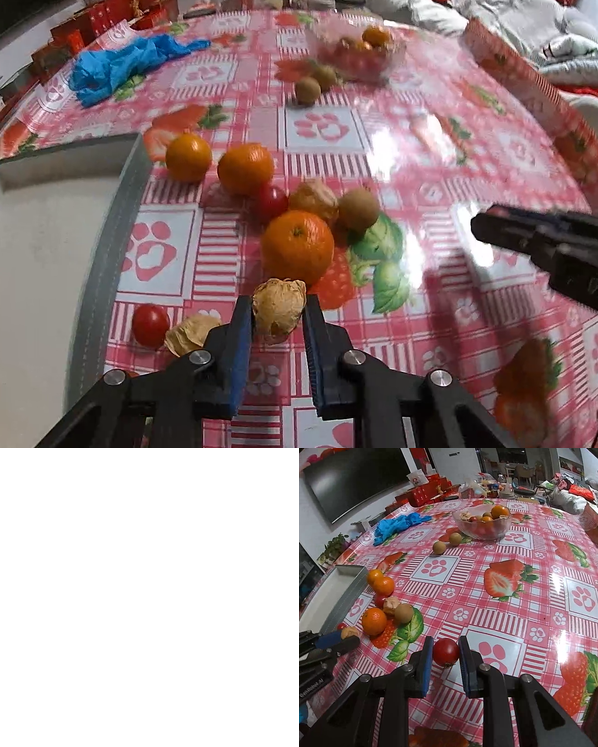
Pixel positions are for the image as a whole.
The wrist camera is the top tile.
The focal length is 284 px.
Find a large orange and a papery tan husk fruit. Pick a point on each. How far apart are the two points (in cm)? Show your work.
Large orange: pixel (299, 248), depth ≈ 13.6 cm
Papery tan husk fruit: pixel (279, 306), depth ≈ 10.8 cm
Difference in the image plane ≈ 2.3 cm
Depth difference = 13.6 - 10.8 = 2.8 cm
Straight-line distance = √(difference in the image plane² + depth difference²) = √(2.3² + 2.8²) = 3.6 cm
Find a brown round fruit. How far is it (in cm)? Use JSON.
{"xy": [358, 209], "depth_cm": 16.2}
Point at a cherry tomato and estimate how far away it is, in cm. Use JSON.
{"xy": [151, 324], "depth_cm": 12.9}
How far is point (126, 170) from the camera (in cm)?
15.9
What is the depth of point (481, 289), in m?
0.150
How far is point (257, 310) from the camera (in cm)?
11.0
